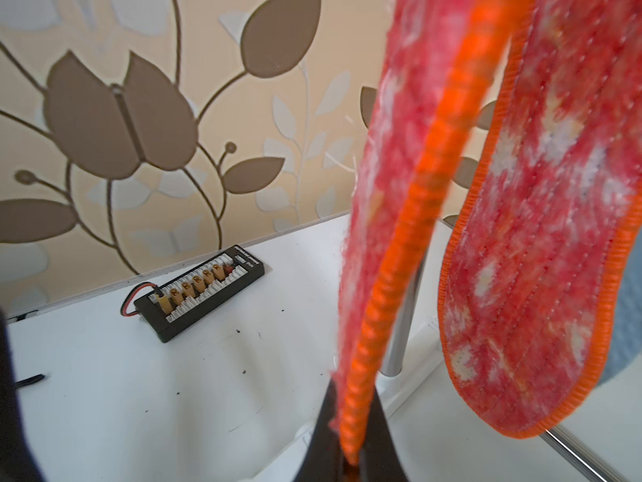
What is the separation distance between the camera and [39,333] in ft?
1.15

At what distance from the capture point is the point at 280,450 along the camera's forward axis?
0.24m

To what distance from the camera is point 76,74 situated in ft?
1.10

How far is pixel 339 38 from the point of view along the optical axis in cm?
43.9

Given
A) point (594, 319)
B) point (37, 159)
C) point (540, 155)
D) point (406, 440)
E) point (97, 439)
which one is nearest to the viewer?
point (594, 319)

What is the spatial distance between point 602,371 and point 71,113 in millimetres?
520

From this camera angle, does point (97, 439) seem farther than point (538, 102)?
Yes

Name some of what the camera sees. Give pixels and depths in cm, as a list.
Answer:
- black connector board (200, 297): 36.5 cm

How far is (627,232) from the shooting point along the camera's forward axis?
0.10m

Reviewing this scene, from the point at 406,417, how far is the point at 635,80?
0.28m

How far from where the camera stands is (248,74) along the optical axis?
0.41 metres

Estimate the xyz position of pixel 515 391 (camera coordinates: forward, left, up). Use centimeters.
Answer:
(13.0, -10.1, -7.3)

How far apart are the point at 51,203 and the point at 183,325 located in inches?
9.17

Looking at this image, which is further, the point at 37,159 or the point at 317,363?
the point at 37,159

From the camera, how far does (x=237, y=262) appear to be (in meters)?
0.41

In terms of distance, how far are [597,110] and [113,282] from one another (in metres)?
0.59

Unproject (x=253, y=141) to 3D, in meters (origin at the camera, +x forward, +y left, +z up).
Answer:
(0.458, 0.108, 0.155)

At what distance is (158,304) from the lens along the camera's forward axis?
0.36 m
